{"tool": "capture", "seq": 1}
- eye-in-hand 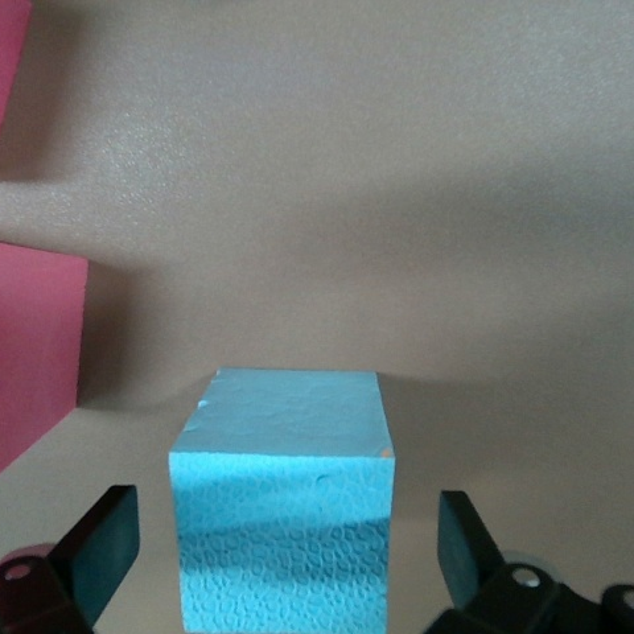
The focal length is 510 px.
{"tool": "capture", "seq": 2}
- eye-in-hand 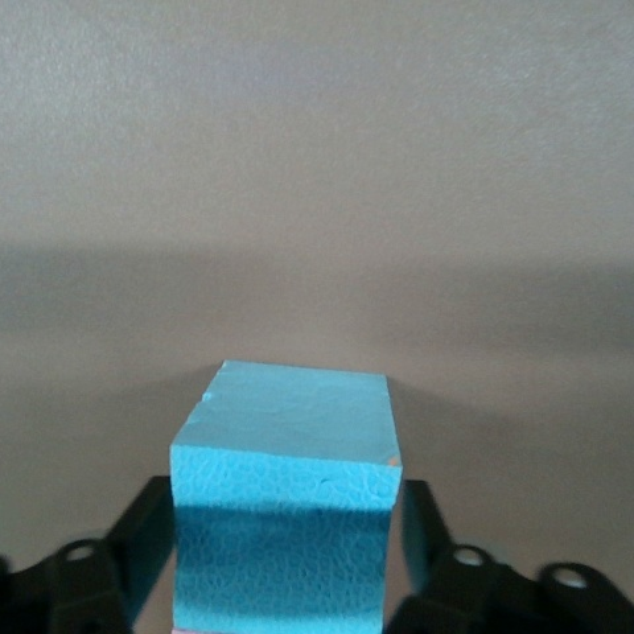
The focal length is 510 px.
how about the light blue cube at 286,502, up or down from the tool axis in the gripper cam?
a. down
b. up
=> b
